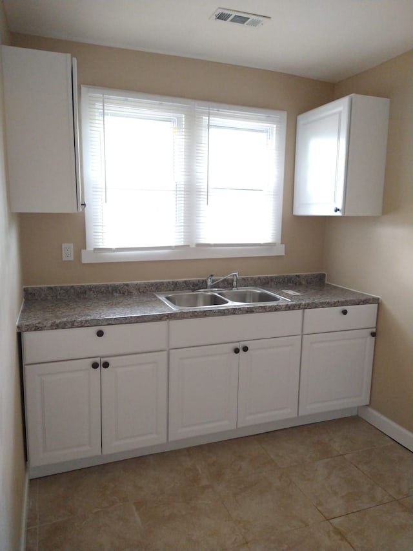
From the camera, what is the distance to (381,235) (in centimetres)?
279

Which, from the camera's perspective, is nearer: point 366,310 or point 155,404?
point 155,404

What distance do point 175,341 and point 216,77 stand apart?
183cm

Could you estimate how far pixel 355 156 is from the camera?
2.65m

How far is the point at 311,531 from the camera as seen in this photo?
193 cm

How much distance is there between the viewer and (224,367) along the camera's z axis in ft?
8.17

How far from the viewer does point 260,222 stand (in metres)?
3.10

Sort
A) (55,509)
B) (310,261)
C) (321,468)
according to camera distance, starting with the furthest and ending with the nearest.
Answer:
(310,261), (321,468), (55,509)

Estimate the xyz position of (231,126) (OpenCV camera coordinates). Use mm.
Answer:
(182, -1065, 2924)

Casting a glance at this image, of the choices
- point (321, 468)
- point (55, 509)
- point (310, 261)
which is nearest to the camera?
point (55, 509)

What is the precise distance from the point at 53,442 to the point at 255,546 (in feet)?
3.76

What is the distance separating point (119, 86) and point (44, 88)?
2.11 feet

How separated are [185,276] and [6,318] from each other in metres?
1.48

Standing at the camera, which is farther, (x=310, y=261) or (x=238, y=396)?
(x=310, y=261)

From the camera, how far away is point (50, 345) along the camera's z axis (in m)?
2.12

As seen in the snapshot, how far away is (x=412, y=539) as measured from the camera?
189 cm

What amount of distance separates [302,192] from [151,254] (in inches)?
48.0

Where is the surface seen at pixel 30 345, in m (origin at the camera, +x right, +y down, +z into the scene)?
(-0.90, 0.35, 2.08)

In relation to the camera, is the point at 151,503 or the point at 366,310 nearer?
the point at 151,503

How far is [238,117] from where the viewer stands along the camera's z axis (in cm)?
292

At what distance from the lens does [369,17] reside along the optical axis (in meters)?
2.13

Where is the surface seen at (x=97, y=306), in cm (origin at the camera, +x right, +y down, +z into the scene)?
(-65, 19, 246)

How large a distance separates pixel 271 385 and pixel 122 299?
112 centimetres
